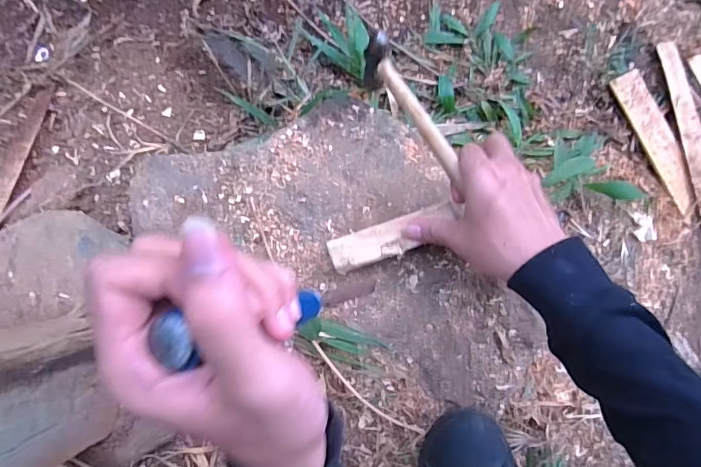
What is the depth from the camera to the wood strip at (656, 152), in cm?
67.2
